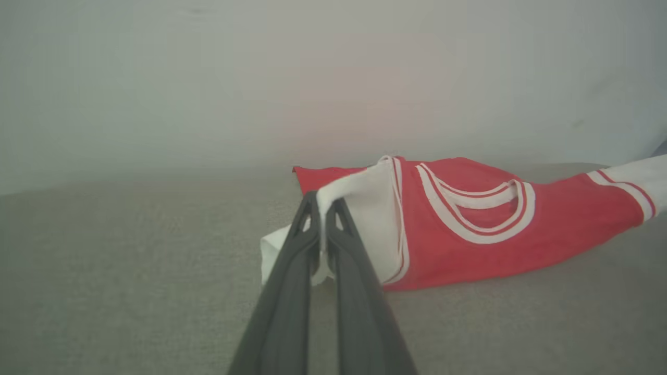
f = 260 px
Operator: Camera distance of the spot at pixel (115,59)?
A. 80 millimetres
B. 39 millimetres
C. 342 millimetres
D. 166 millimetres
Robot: C
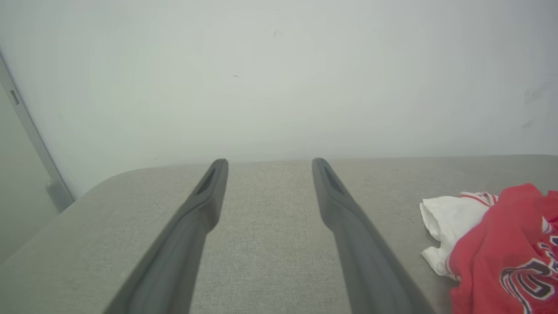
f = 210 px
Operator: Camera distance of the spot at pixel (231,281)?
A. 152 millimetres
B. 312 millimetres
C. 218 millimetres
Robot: C
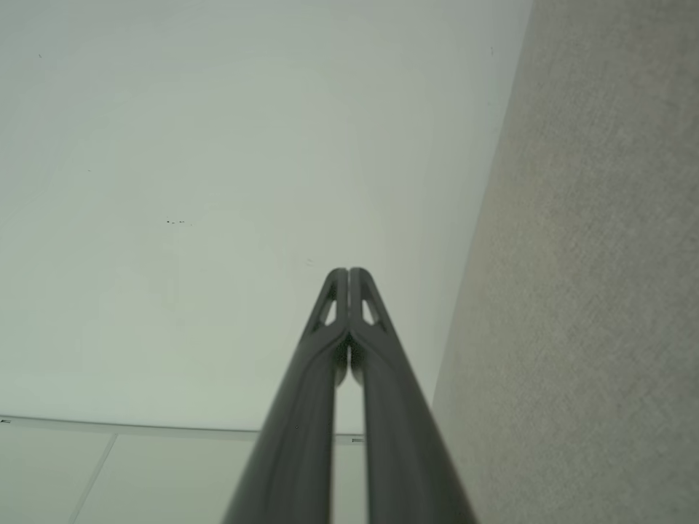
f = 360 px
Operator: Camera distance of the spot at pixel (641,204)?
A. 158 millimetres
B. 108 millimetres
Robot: A
